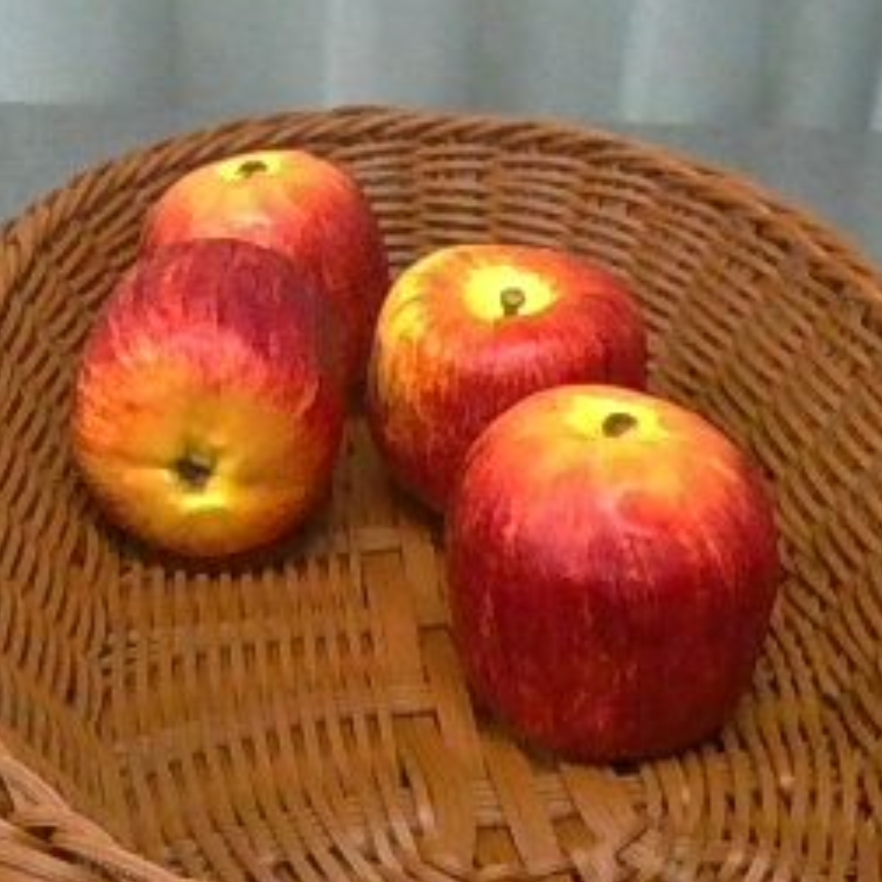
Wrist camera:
[request] With x growing to the right, is centre_x minus the red-and-yellow apple at pixel x=617, y=568's x greater than zero?
[reply] no
[request] Listing them left to right as the camera sees them, which should I name first, the red-yellow streaked apple at pixel x=484, y=323 or the red-and-yellow apple at pixel x=617, y=568?
[reply] the red-yellow streaked apple
